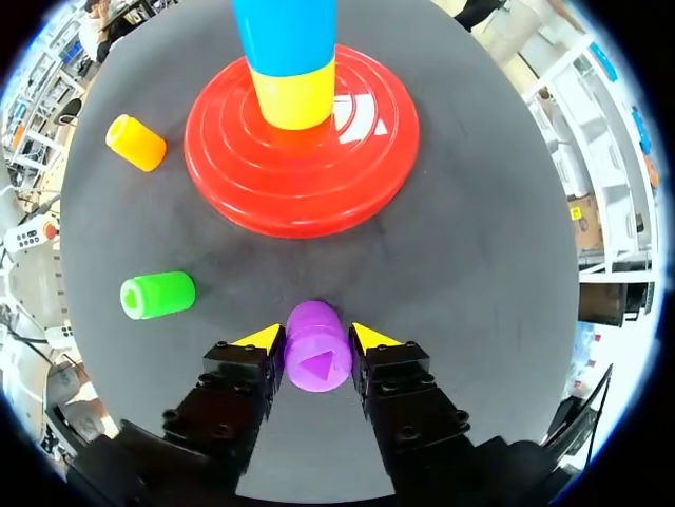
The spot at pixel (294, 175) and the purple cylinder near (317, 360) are 9.6 centimeters apart.
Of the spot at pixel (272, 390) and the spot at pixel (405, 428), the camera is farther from the spot at pixel (272, 390).
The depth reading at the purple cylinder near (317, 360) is 8.4 centimeters.
